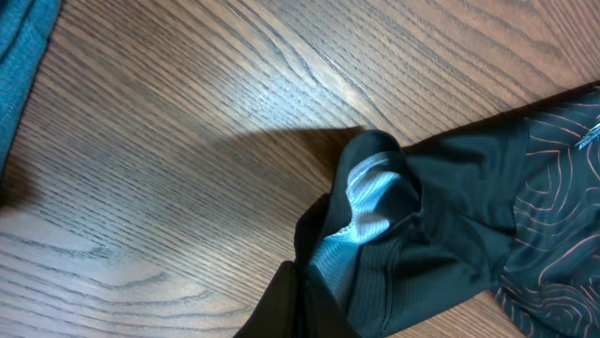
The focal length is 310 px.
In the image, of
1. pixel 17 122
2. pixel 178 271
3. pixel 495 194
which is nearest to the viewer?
pixel 17 122

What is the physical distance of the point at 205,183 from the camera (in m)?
0.18

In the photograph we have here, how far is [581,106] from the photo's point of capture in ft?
0.78

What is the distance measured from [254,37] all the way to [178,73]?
4.5cm

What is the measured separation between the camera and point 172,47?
15.6cm

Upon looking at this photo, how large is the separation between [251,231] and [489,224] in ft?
0.64

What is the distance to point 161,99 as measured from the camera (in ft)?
0.53

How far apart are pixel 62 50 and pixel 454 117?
0.23 m

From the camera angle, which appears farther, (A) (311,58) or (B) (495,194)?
(B) (495,194)

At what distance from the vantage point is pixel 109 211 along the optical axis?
0.552 feet

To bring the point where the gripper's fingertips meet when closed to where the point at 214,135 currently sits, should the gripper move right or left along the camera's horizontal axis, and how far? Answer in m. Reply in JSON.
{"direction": "left", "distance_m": 0.048}

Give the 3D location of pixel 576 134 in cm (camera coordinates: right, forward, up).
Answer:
(22.4, 24.5, 2.9)

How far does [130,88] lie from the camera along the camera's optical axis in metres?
0.16

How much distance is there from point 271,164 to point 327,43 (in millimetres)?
79

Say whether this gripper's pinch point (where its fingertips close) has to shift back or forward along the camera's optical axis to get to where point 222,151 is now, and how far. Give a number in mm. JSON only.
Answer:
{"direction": "forward", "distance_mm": 82}

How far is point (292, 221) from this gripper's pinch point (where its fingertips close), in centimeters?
10.6

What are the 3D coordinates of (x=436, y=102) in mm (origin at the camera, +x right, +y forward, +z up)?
(93, 209, 46)

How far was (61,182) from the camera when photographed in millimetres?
158

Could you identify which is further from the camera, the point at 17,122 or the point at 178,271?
the point at 178,271

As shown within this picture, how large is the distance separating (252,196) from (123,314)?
10.8cm

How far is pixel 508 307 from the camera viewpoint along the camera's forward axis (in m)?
0.29

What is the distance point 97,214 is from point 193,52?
103 millimetres

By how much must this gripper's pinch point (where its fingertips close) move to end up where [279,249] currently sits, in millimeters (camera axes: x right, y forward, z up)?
(-13, 109, -20)

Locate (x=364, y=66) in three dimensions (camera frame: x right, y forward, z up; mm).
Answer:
(39, 188, 64)

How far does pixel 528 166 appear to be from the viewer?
24.4 cm

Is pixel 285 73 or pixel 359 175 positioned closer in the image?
pixel 285 73

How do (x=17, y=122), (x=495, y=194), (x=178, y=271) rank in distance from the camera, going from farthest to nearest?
(x=495, y=194) → (x=178, y=271) → (x=17, y=122)
